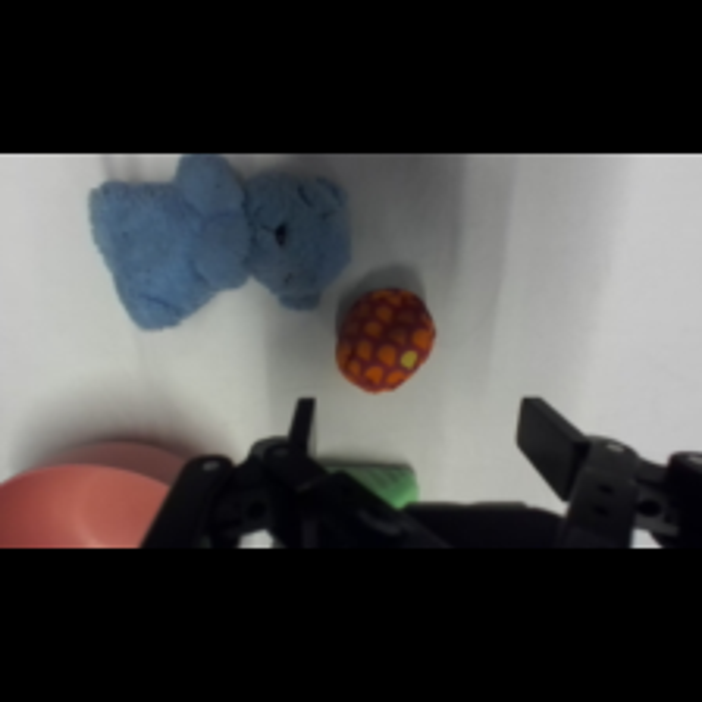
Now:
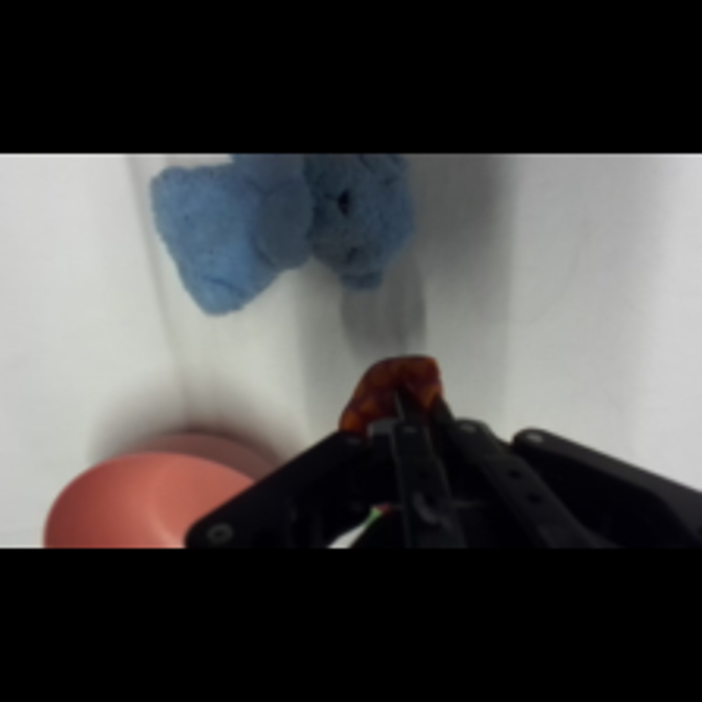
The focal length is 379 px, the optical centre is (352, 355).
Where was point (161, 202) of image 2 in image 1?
[99, 216]
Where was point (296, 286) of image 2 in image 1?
[236, 303]
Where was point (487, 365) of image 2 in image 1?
[415, 385]
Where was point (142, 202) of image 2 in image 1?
[80, 210]
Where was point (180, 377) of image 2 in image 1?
[113, 386]
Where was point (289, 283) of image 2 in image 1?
[228, 302]
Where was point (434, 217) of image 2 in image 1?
[370, 248]
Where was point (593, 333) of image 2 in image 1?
[508, 361]
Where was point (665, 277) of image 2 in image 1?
[568, 315]
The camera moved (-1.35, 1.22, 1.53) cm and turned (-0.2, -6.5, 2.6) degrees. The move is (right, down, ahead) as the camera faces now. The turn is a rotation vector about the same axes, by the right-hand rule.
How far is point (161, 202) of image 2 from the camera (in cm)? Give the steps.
In image 1: (99, 216)
Lens distortion: small
Without the rotation = (99, 216) rotated by (0.2, 6.5, -2.6) degrees = (151, 234)
Parallax in y = 234 − 202 = 32 px
Pixels from centre = 234 − 355 = -121 px
Depth = (focal length × move down − pixels from centre × move ahead) / parallax = (379 × 1.22 − (-121) × 1.53) / 32 = (462.38 − (-185.13)) / 32 = 647.51 / 32 = 20.2 cm
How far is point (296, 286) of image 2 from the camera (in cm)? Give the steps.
In image 1: (236, 303)
Lens distortion: small
Without the rotation = (236, 303) rotated by (0.2, 6.5, -2.6) degrees = (279, 307)
Parallax in y = 307 − 286 = 21 px
Pixels from centre = 307 − 355 = -48 px
Depth = (focal length × move down − pixels from centre × move ahead) / parallax = (379 × 1.22 − (-48) × 1.53) / 21 = (462.38 − (-73.44)) / 21 = 535.82 / 21 = 25.5 cm
